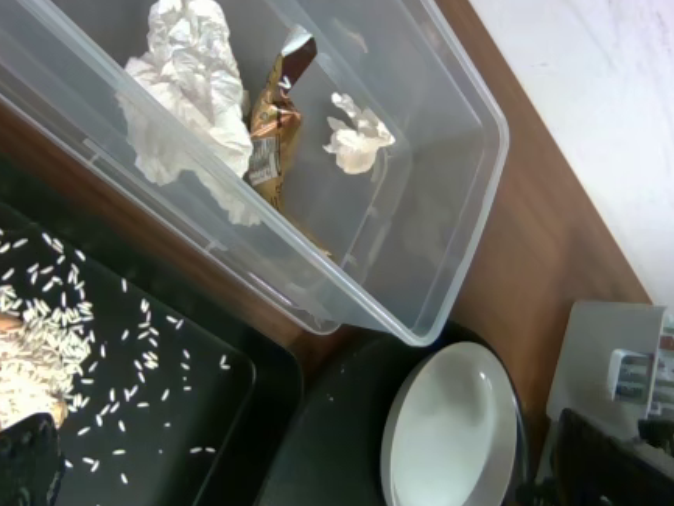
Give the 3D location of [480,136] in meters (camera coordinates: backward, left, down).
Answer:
(-0.377, -0.104, -0.086)

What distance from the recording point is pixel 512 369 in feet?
1.865

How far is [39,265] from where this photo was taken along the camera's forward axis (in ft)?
0.822

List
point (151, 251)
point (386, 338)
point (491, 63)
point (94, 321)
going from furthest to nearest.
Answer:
point (491, 63), point (386, 338), point (151, 251), point (94, 321)

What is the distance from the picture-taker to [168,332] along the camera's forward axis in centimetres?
29.7

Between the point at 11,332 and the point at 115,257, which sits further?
the point at 115,257

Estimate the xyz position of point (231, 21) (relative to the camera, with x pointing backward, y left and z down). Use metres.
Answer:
(-0.338, 0.072, -0.156)

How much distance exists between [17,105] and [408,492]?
0.405m

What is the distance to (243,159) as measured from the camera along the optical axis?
29.9 centimetres

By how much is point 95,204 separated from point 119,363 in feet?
0.293

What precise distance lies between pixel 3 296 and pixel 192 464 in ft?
0.485

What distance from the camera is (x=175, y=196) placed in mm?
292

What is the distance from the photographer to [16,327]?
23.9 cm

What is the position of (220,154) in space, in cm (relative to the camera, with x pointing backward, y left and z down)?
(-28.7, 6.7, -5.6)

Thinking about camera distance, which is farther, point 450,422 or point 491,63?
point 491,63

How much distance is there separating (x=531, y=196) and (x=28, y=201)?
21.12 inches

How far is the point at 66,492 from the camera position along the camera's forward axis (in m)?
0.254

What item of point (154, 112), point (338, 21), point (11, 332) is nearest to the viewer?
point (154, 112)

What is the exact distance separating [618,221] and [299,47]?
2.018 ft

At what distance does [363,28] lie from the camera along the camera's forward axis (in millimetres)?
360

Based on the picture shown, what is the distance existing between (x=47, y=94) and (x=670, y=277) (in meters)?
0.881

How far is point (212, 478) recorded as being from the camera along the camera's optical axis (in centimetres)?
31.2

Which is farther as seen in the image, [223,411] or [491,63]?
[491,63]
